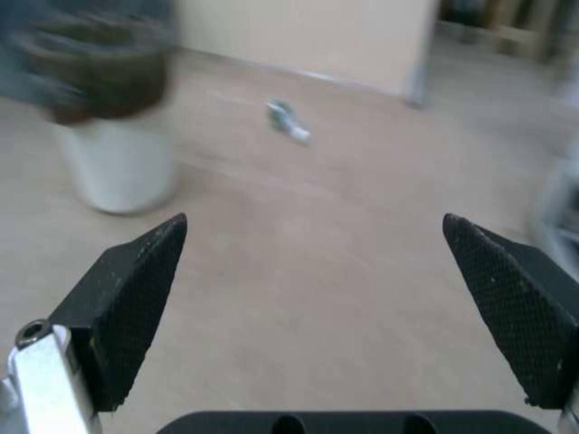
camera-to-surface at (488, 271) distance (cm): 9
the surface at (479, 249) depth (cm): 10
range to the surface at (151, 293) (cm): 9
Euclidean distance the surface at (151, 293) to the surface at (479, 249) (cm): 11
